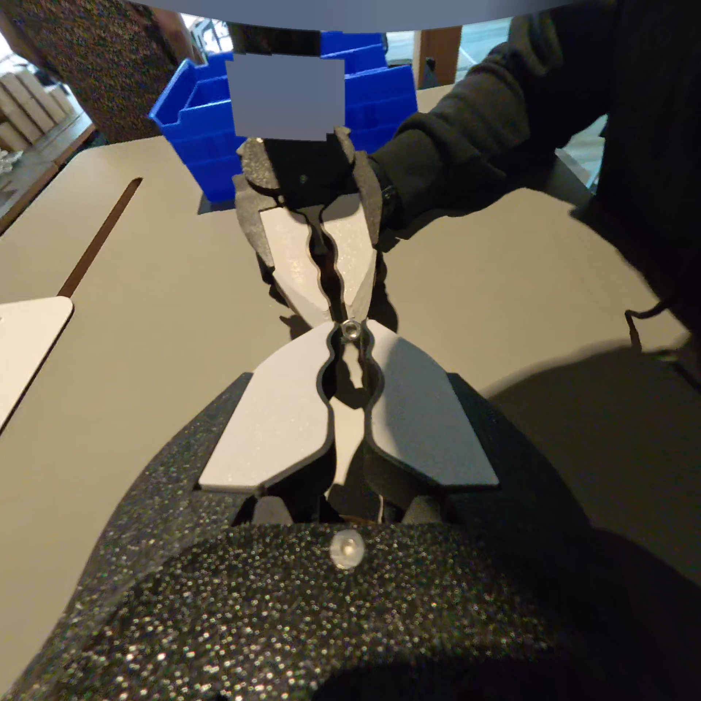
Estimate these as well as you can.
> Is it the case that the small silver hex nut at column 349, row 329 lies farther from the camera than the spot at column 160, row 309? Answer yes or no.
no
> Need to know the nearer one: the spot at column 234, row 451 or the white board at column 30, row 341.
the spot at column 234, row 451
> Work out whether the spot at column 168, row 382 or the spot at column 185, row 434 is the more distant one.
the spot at column 168, row 382
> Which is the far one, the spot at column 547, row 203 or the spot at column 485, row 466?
the spot at column 547, row 203
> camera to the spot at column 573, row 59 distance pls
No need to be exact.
26 cm
